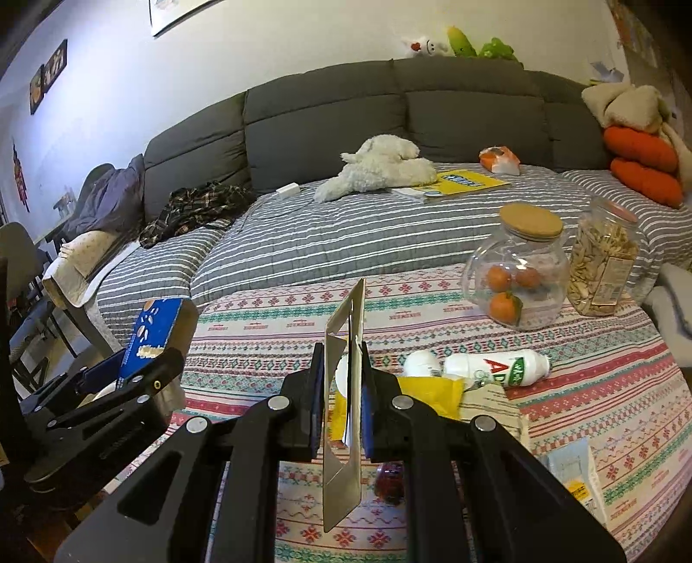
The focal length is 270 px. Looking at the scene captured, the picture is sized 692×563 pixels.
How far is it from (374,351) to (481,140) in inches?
32.21

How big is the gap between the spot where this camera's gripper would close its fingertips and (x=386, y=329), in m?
0.210

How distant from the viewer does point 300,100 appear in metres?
0.772

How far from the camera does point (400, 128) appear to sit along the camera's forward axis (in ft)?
2.480

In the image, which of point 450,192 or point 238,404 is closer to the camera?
point 238,404

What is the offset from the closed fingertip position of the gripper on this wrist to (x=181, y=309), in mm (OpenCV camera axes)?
(-112, -20, 33)

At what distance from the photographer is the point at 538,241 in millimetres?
228

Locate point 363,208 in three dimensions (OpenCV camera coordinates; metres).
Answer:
(0.042, -0.148, 0.493)

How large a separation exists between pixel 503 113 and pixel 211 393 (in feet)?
3.645

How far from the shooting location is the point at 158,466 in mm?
44

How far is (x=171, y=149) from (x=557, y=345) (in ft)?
4.403

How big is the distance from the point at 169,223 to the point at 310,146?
51.7cm

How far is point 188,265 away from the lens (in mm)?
546

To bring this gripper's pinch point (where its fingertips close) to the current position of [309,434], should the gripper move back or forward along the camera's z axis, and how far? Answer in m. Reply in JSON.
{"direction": "back", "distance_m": 0.062}

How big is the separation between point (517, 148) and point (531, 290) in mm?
762

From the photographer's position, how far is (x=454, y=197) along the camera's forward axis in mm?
462

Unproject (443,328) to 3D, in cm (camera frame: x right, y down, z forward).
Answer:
(12.6, 5.2, 30.9)

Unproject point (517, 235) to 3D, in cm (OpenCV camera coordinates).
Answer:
(19.4, -5.6, 24.3)

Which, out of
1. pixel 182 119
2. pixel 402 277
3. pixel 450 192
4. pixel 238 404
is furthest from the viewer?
pixel 182 119

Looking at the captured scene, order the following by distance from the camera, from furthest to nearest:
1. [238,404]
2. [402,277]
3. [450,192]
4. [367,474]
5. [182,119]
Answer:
[182,119]
[450,192]
[402,277]
[238,404]
[367,474]

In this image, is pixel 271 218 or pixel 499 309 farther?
pixel 271 218

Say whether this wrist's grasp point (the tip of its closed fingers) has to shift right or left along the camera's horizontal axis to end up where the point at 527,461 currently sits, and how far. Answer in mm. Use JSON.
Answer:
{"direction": "right", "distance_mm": 47}

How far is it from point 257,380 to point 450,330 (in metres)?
0.244

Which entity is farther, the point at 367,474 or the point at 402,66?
the point at 402,66

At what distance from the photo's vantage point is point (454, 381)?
7.66 inches

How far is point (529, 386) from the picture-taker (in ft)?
0.698

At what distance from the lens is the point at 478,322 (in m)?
0.302
